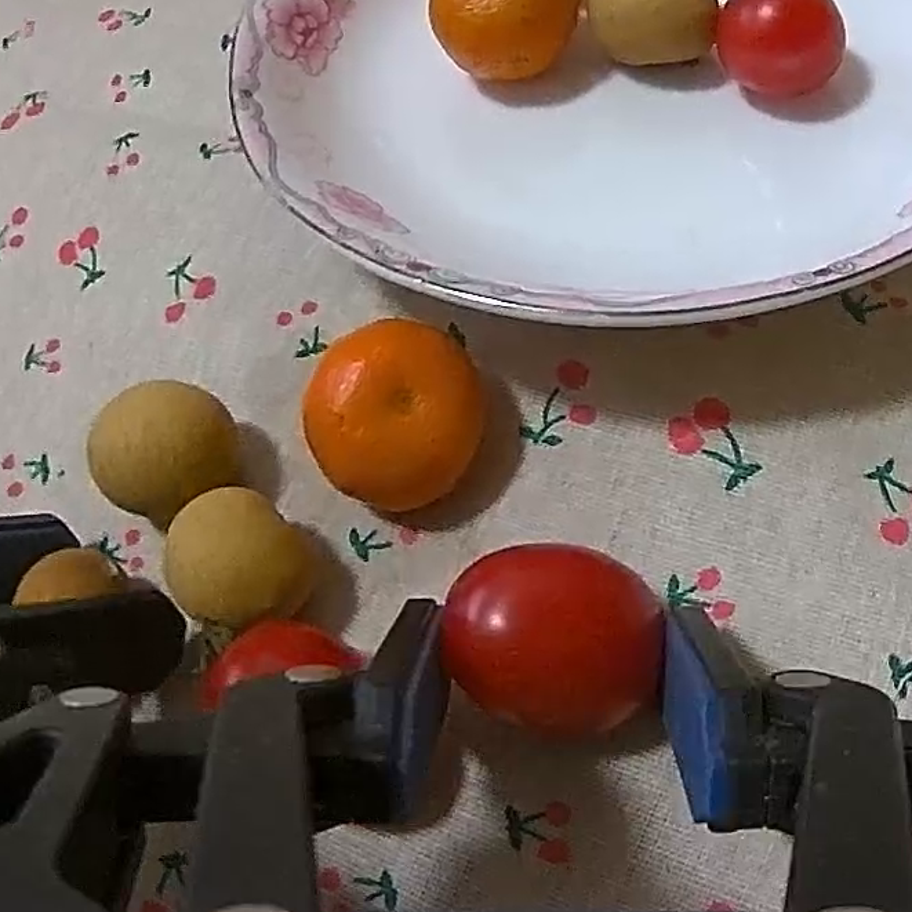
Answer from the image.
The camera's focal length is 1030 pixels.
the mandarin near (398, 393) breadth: 1.3 in
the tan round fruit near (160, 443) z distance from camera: 7.2 in
